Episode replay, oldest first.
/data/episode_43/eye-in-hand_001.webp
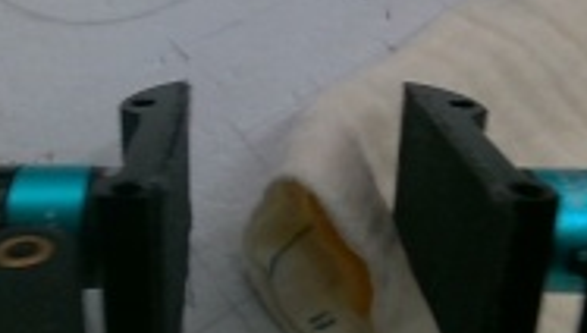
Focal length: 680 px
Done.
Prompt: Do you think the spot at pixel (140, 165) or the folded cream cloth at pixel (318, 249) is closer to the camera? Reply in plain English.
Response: The spot at pixel (140, 165) is nearer the lens.

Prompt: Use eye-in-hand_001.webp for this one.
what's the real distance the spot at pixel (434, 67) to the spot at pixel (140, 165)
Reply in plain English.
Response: 7.0 centimeters

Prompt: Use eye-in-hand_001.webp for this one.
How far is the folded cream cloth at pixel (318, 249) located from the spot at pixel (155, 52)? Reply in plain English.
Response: I'd say 5.6 centimeters.

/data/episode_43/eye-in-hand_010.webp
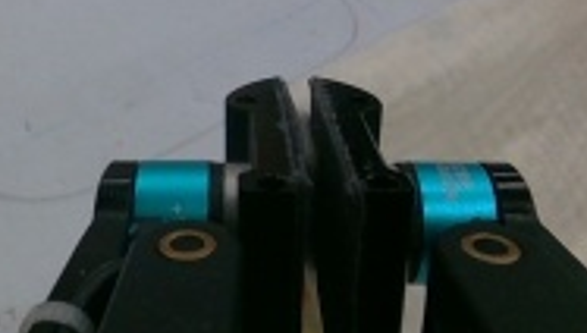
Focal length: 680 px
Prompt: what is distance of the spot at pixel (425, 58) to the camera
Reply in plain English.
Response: Maybe 22.1 centimeters.

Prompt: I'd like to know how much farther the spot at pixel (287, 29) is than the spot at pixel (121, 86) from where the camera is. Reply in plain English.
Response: Looks like 3.3 centimeters.

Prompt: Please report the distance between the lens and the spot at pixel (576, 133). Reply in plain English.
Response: The camera is 21.2 centimeters from the spot at pixel (576, 133).

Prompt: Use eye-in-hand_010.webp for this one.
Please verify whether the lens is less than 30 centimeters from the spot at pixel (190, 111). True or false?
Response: True.

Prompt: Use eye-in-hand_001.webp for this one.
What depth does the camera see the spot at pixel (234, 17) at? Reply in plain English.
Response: The depth is 13.9 centimeters.

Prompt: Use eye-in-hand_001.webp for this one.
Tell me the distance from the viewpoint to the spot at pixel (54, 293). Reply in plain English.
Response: It's roughly 6.1 centimeters from the lens.

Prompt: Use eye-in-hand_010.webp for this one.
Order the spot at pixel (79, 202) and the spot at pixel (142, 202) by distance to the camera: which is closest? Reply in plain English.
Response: The spot at pixel (142, 202) is in front.

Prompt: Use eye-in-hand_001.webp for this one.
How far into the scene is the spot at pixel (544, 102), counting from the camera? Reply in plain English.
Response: I'd say 13.9 centimeters.

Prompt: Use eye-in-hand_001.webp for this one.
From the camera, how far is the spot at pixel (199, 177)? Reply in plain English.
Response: Estimated at 11.9 centimeters.

